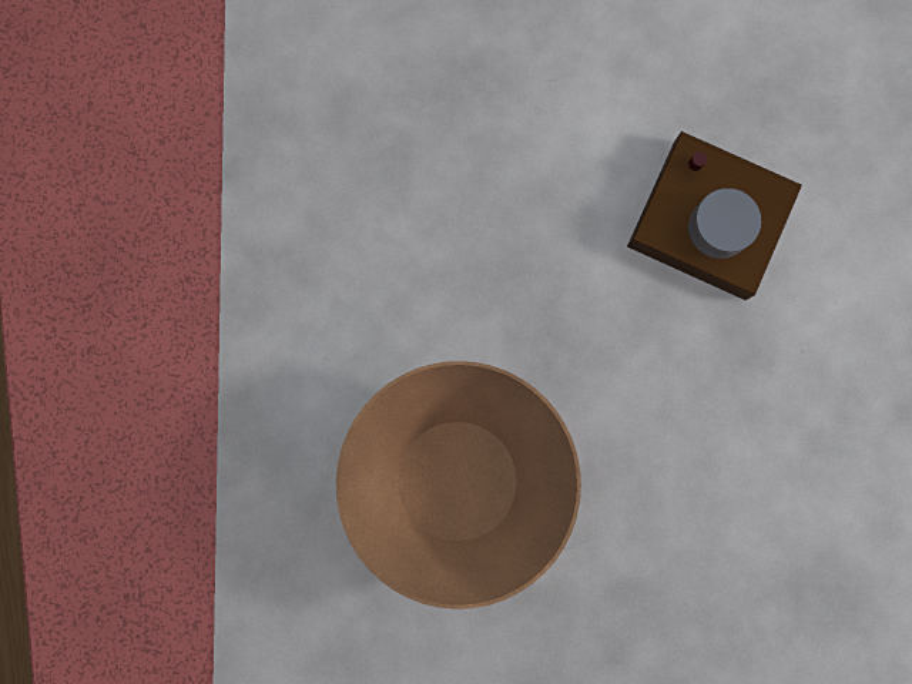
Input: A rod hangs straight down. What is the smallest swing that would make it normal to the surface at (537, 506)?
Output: 56 deg.
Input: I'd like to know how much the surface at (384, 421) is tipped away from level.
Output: 58 deg.
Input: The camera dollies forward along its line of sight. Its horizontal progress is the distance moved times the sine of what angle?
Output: 7 deg.
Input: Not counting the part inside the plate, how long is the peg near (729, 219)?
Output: 1.6 centimetres.
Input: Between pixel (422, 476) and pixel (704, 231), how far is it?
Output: 18.8 centimetres.
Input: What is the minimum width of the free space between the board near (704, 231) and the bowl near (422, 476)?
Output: 10.0 centimetres.
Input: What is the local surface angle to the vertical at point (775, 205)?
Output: 90 deg.
